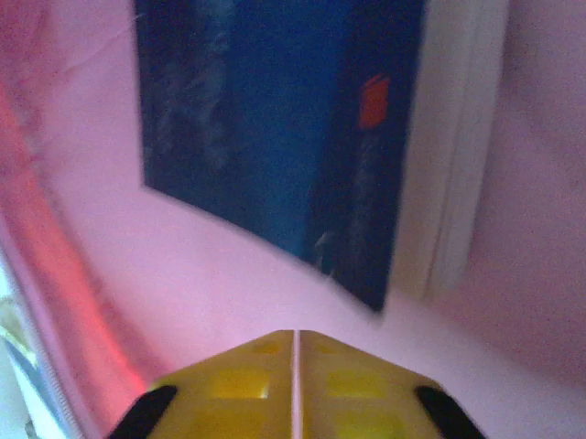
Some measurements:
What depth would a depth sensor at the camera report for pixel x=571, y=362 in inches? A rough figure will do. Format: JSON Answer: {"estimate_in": 4}
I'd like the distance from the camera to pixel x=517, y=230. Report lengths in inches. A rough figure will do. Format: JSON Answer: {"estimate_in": 4}
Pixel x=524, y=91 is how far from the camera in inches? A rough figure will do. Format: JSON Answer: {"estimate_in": 4}
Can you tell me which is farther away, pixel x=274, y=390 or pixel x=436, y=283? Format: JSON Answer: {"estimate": "pixel x=436, y=283"}
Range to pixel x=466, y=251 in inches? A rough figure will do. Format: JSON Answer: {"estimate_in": 4}
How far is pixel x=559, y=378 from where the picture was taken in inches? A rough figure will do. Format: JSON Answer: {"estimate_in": 4}
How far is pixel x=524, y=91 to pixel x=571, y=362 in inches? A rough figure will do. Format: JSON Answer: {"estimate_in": 3}
